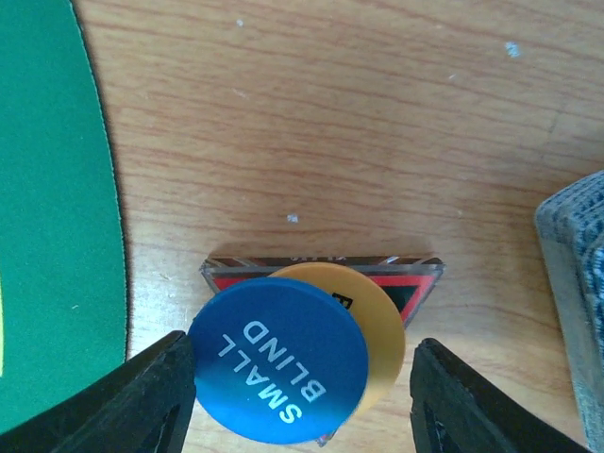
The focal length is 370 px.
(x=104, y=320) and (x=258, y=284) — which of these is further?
(x=104, y=320)

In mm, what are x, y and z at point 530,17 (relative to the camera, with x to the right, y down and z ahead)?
(61, -55, 97)

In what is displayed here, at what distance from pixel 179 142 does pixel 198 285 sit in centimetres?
4.2

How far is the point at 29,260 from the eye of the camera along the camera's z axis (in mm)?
105

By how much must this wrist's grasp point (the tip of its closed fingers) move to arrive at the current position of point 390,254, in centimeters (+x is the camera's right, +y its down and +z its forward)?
(2.5, -2.4, 1.5)

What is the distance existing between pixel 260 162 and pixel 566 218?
79mm

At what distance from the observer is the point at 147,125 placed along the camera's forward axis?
3.93 inches

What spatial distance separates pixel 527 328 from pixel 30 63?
162 millimetres

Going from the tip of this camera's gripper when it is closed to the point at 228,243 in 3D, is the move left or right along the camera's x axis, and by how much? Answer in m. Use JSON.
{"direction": "left", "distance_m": 0.023}

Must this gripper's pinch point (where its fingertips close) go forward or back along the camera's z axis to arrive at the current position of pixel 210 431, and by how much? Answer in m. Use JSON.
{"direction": "forward", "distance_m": 0.026}

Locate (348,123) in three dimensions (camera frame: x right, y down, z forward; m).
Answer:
(0.013, -0.028, 0.102)

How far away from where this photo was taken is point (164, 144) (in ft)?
0.332

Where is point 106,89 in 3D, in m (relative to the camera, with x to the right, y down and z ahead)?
(-0.052, -0.036, 0.097)

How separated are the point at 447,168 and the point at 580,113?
0.040m

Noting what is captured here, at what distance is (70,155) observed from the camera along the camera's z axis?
9.9 centimetres

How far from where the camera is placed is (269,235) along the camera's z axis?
0.108 metres

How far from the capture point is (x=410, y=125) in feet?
0.336

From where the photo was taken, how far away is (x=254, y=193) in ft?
0.344

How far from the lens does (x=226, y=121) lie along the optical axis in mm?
100

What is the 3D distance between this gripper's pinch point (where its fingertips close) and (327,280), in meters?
0.019

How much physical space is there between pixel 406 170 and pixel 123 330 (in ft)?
0.317

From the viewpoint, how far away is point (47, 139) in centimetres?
9.8

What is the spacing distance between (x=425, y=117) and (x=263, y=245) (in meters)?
0.058

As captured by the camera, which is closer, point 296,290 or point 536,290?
point 296,290

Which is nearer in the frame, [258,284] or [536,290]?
[258,284]
